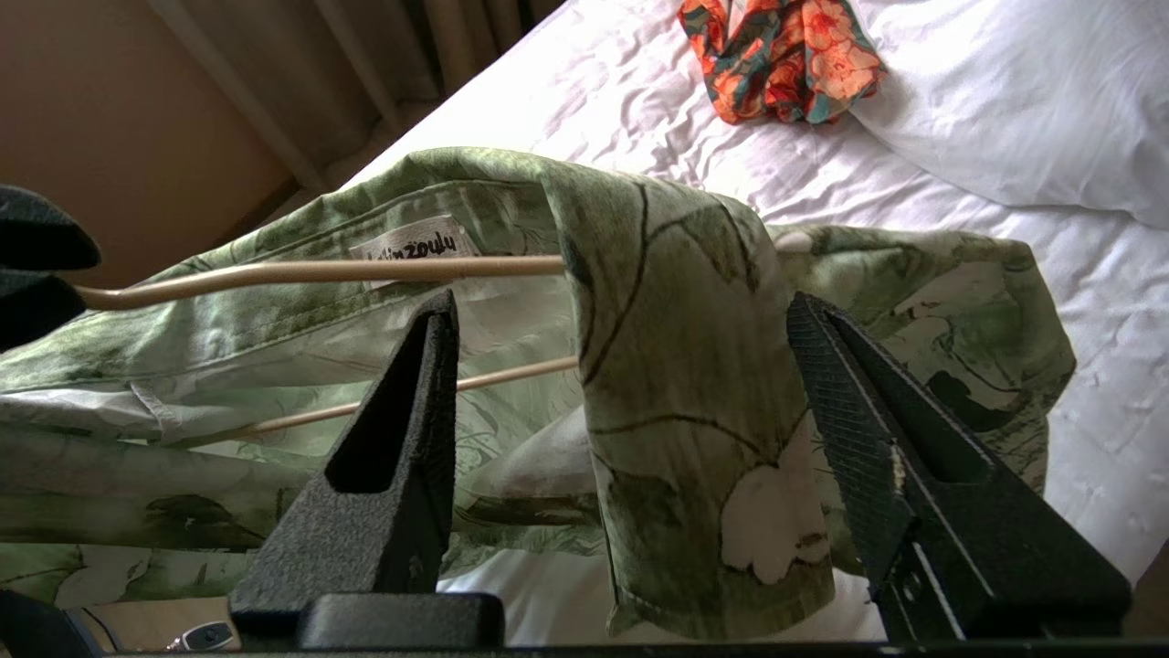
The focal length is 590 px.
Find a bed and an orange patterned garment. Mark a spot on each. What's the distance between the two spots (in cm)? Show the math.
Bed: at (780, 171), depth ≈ 90.6 cm
Orange patterned garment: at (786, 56), depth ≈ 86.9 cm
Difference in the image plane ≈ 16.2 cm
Depth difference = 90.6 - 86.9 = 3.7 cm
Distance = √(difference in the image plane² + depth difference²) = √(16.2² + 3.7²) = 16.6 cm
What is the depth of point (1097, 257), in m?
0.79
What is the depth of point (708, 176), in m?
0.92
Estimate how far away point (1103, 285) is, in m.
0.78
